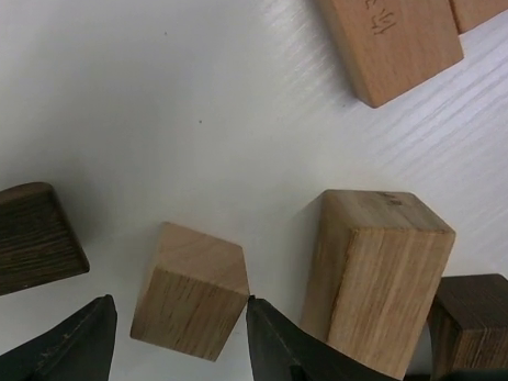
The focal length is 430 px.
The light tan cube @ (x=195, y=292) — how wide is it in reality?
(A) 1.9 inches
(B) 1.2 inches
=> (B)
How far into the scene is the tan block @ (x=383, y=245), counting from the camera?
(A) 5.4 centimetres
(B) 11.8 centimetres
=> (B)
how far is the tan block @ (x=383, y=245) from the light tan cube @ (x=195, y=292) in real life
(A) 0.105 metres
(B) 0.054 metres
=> (B)
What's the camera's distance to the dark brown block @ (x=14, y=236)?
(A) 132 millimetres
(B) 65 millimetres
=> (A)
